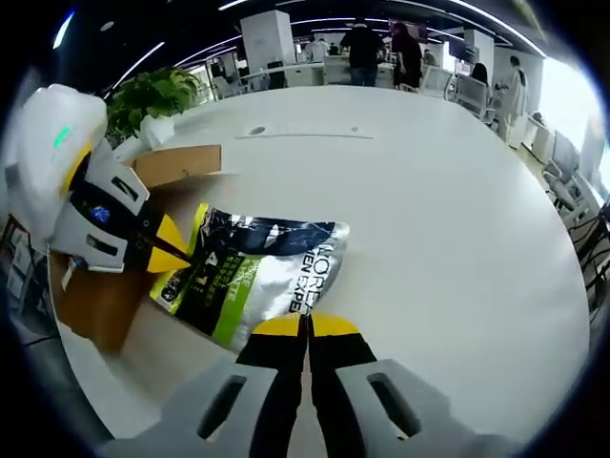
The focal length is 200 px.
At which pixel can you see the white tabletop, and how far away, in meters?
[429,191], 0.217 meters

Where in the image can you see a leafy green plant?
(152, 95)

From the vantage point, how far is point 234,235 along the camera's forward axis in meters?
0.184

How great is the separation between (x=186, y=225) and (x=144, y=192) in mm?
116

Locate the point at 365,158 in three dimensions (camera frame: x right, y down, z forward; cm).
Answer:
(8.9, -9.9, 27.6)

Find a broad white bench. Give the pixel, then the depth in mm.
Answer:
(448, 219), 183 mm

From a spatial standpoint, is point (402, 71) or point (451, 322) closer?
point (451, 322)

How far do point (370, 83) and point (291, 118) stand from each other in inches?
94.43

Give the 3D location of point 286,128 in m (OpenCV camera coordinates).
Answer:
(-0.040, -0.209, 0.395)

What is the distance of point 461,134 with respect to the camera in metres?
0.342

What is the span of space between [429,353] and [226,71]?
6.284 metres

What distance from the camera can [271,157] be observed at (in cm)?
31.0

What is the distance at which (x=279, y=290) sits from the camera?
0.465 feet

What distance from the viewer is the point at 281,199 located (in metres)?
0.234

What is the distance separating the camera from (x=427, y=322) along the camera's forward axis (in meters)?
0.121

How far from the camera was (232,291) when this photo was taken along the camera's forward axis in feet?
0.492

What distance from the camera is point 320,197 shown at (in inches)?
8.98

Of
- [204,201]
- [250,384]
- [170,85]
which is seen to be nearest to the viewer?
[250,384]

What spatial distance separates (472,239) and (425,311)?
0.106 m

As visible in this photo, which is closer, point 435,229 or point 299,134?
point 435,229
